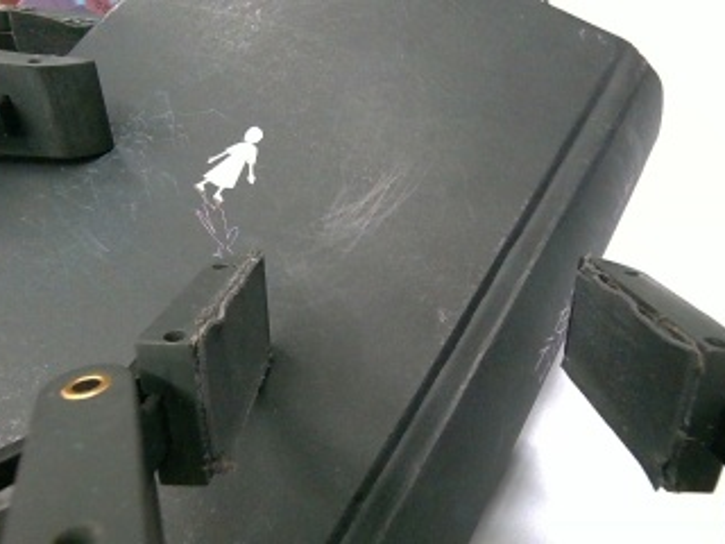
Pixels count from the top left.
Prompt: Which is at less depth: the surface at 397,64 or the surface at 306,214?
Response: surface at 306,214

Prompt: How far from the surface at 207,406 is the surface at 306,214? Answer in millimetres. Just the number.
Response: 60

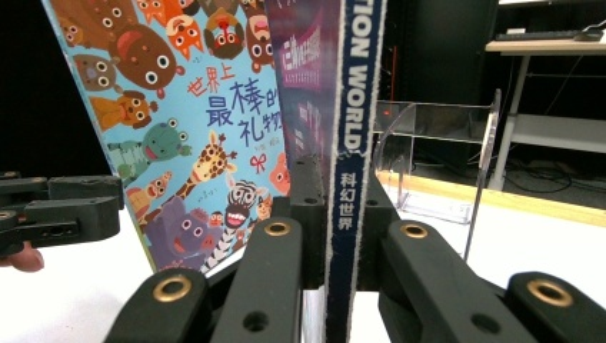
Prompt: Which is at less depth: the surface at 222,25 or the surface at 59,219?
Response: surface at 59,219

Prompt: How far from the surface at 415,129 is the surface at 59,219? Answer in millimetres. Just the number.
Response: 337

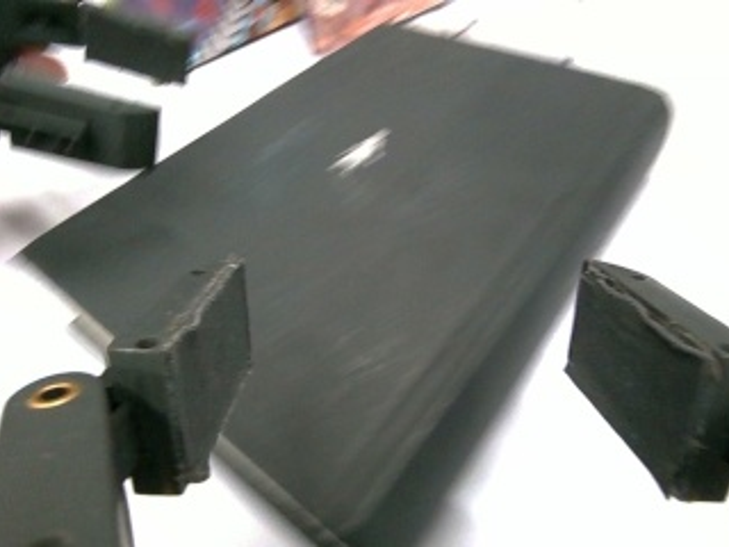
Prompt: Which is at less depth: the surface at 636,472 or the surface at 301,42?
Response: surface at 636,472

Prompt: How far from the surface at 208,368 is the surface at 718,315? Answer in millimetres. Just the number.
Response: 171

